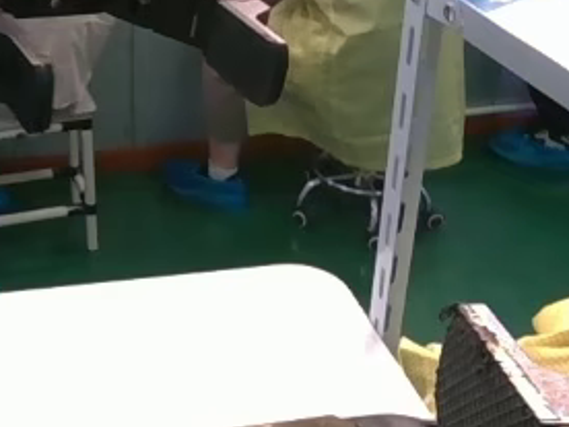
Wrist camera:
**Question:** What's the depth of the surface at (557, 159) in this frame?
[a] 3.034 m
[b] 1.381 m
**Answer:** a

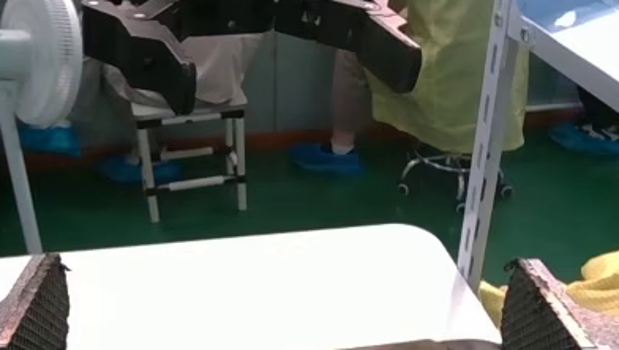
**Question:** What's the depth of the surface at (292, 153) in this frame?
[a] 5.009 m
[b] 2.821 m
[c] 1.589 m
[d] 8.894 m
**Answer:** b

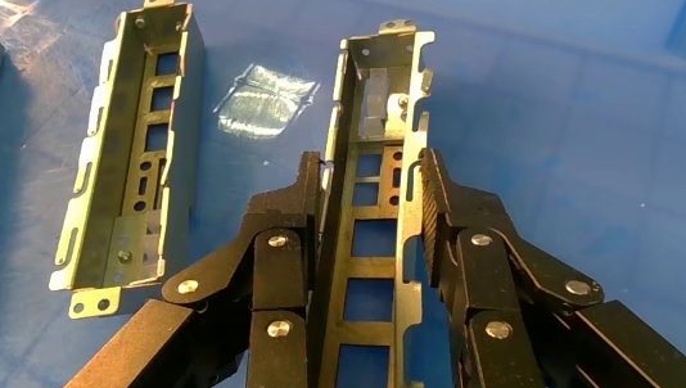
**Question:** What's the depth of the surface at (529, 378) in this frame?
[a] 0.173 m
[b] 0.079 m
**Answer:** b

